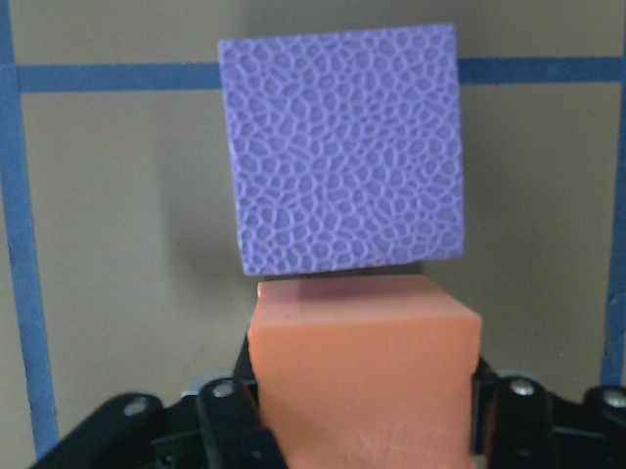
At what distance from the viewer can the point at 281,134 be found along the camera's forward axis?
0.113 metres

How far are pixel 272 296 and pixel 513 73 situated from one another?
12.6cm

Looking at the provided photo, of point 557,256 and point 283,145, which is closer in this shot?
point 283,145

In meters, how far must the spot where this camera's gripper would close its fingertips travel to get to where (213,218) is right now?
0.072

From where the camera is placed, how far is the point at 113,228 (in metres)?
0.176

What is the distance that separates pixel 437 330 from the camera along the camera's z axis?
0.115 m

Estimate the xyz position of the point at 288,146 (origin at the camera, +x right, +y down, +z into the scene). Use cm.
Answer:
(-0.8, -2.2, 11.4)

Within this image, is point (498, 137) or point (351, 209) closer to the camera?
point (351, 209)

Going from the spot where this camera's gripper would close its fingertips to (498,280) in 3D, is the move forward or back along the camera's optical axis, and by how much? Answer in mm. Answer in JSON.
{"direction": "forward", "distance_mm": 30}

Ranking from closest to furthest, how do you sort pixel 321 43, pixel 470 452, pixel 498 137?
pixel 470 452, pixel 321 43, pixel 498 137

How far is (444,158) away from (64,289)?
152 mm

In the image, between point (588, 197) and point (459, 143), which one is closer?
point (459, 143)

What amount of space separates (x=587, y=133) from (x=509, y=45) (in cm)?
4.7

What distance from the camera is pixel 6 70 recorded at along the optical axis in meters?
0.166

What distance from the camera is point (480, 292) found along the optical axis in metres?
0.189

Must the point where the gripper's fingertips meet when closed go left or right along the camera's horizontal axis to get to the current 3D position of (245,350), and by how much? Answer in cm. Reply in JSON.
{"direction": "left", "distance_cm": 3.3}

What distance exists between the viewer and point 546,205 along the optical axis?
185mm

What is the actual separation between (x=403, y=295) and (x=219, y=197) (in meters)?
0.082

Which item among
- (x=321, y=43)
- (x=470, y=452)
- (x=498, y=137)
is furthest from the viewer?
(x=498, y=137)

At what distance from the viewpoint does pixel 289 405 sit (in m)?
0.102

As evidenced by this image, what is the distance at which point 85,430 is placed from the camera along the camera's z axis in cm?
9.4

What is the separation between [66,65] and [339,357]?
14.5 centimetres

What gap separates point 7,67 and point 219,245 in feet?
0.328

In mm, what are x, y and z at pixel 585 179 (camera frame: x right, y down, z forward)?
(107, -22, 185)

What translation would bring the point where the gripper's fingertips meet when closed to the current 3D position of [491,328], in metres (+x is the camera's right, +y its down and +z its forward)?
(0.060, 0.002, 0.033)

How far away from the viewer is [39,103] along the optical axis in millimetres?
168

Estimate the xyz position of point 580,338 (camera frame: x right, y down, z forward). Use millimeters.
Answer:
(111, 45, 195)
